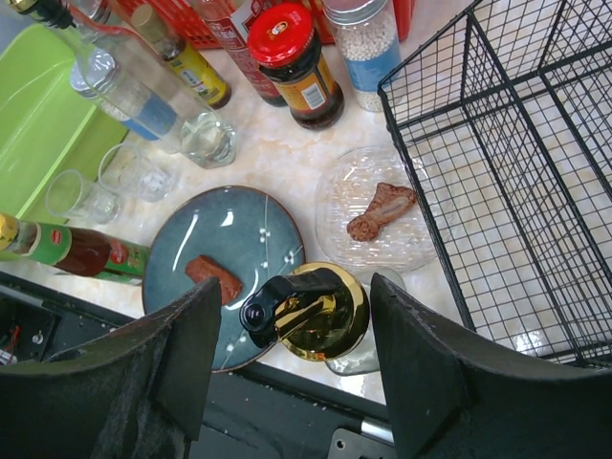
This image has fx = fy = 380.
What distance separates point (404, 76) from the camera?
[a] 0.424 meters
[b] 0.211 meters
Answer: [a]
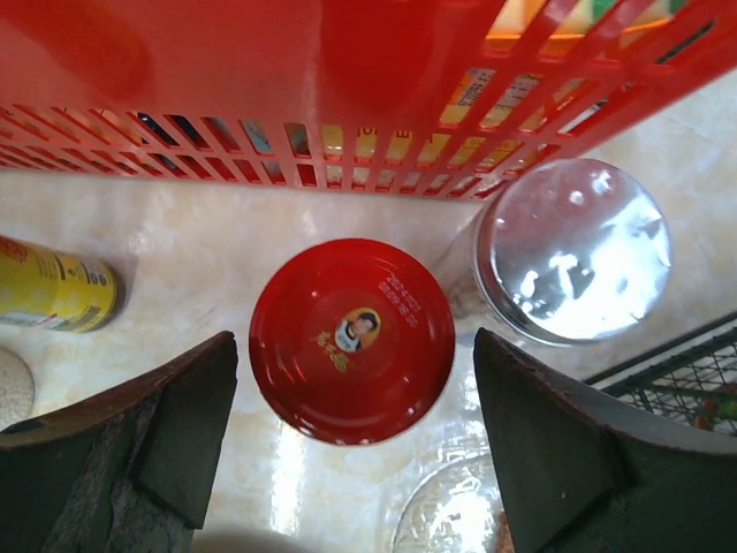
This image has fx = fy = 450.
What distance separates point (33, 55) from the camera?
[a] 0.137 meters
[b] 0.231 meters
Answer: [a]
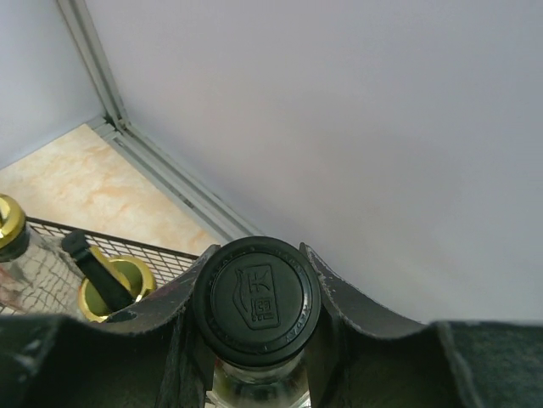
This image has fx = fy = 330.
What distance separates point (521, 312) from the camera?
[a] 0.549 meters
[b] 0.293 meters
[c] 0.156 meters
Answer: [b]
